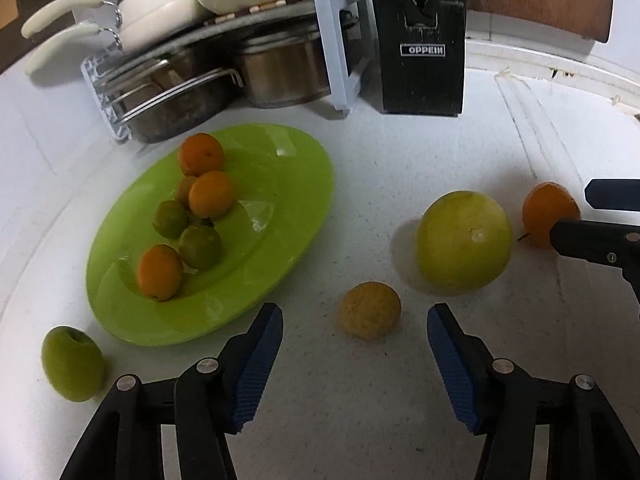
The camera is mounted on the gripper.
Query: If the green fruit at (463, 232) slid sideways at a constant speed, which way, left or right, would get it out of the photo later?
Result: left
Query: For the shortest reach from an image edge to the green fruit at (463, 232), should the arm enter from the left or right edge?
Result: right
